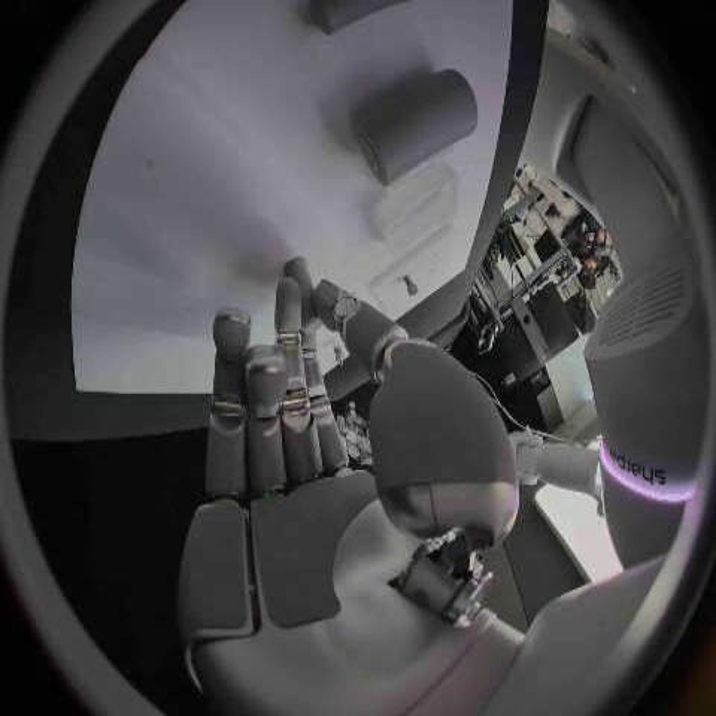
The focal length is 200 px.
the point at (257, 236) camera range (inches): 3.8
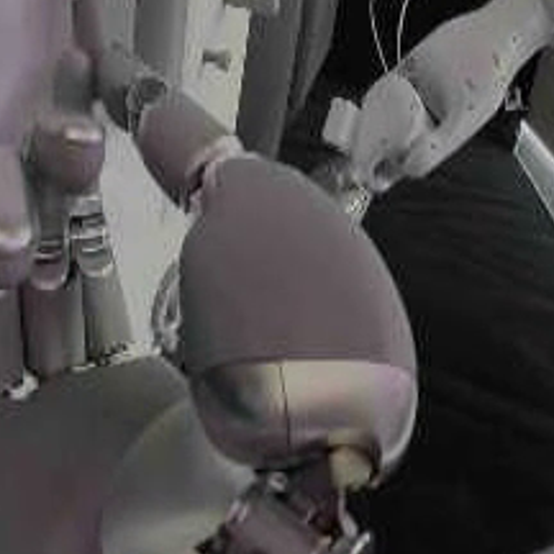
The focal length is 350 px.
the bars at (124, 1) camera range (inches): 4.8
